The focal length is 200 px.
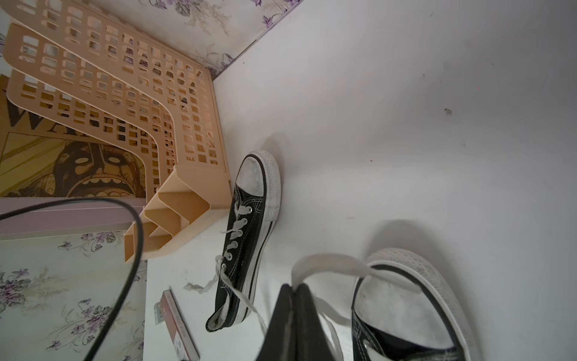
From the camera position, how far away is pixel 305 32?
286 millimetres

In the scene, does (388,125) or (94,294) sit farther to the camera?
(94,294)

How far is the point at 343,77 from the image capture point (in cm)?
24.1

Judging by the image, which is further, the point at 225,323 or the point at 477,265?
the point at 225,323

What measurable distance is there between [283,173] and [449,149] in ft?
0.615

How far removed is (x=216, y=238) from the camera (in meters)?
0.392

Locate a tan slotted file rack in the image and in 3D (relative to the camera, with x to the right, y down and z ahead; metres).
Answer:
[131,103], at (-0.308, -0.138, 0.393)

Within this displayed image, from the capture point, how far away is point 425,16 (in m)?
0.190

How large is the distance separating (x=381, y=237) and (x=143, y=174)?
19.29 inches

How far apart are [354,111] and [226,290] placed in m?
0.277

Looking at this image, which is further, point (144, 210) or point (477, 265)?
point (144, 210)

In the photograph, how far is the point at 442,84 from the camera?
0.582 ft

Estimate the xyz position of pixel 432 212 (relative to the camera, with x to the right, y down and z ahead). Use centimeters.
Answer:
(12.3, 2.6, 17.3)

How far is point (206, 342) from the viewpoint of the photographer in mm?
389

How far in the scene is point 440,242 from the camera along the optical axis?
169mm

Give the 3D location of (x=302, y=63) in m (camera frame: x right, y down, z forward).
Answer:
(0.018, -0.152, 0.284)

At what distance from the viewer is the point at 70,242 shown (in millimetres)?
574

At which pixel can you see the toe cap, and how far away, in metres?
(393, 306), 0.153 metres

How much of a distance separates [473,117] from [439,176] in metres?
0.049

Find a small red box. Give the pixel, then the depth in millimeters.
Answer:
[179,325], 446 millimeters
